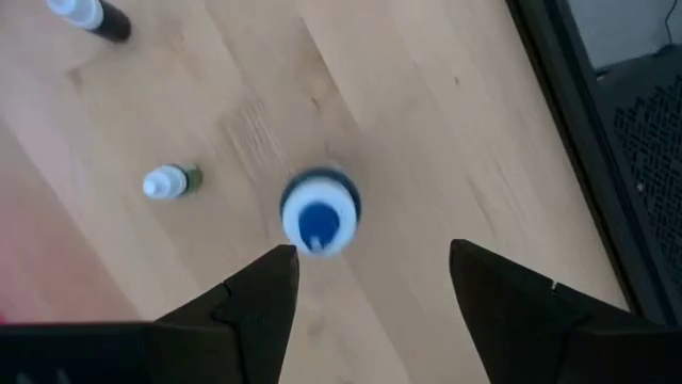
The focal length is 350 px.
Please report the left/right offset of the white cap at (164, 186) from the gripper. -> 10cm to the left.
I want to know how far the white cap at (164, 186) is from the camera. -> 18cm.
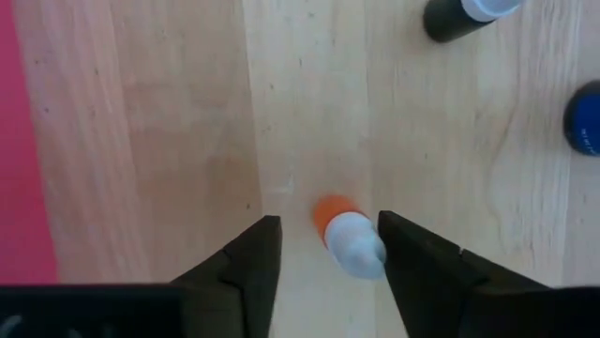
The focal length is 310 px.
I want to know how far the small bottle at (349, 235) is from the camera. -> 9cm.
